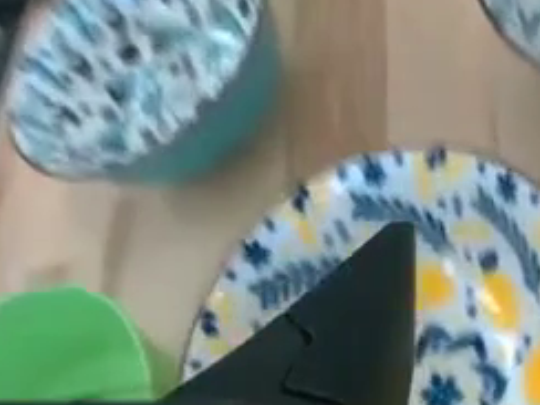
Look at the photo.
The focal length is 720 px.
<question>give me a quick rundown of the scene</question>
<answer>A few pieces of dishware sit on a light wood surface, seen from a wrist camera. There's a teal-sided piece with a speckled pattern at upper left, a plain green one at lower left, and a blue, white and yellow floral dish at lower right, with a bit of another dish at the top right corner. A dark gripper finger covers part of the floral dish, and the image is a bit blurry.</answer>
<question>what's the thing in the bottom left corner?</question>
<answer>a plain green cup or bowl</answer>
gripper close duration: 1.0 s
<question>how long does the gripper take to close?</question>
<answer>1.0 s</answer>
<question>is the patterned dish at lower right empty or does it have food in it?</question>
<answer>The part of it in view looks empty.</answer>
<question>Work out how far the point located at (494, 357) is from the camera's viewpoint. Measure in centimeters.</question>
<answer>21.2</answer>
